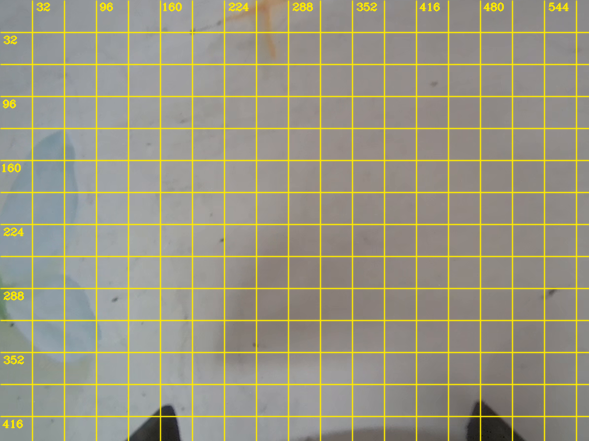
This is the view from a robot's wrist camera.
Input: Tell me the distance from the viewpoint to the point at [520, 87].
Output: 9.1 cm
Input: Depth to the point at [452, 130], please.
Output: 9.6 cm
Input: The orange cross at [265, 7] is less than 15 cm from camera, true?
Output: yes
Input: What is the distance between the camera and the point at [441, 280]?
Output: 9.5 cm
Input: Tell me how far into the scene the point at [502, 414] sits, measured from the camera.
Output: 9.0 cm
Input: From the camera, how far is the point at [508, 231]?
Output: 9.0 cm
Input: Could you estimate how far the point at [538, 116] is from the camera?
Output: 8.9 cm
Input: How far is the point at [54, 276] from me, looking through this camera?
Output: 13.9 cm
